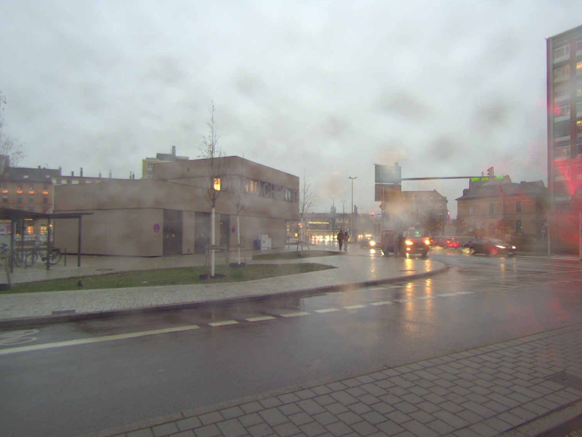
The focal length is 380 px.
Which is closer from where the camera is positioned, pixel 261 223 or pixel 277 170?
pixel 261 223

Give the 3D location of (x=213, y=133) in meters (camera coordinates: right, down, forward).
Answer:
(-2.74, -2.86, 13.50)

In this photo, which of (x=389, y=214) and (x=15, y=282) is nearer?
(x=15, y=282)

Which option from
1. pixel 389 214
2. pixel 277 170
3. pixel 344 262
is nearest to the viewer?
pixel 344 262

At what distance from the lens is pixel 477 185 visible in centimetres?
5827

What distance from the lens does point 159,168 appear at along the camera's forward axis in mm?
34649

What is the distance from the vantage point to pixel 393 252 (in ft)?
84.3

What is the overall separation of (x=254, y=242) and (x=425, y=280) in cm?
2343

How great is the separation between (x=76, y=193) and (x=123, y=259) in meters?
8.95

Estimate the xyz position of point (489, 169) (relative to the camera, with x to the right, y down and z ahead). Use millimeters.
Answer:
(14742, -3489, 28311)

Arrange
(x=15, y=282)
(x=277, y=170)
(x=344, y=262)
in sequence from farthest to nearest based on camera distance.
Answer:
(x=277, y=170) → (x=344, y=262) → (x=15, y=282)

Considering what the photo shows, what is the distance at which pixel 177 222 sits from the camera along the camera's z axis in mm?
25572

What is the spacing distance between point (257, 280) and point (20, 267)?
11830 millimetres

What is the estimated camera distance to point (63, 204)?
2634 centimetres

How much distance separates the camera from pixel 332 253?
2574cm

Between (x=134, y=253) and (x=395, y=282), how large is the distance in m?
17.5

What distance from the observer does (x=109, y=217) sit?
24382 millimetres

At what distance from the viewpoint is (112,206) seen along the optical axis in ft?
79.9

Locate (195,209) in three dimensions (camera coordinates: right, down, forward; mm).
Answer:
(-6868, -632, 27452)

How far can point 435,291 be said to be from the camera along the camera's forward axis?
9.20m

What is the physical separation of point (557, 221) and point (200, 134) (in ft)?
215

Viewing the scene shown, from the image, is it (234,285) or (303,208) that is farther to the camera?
(303,208)

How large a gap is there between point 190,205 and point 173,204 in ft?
6.95
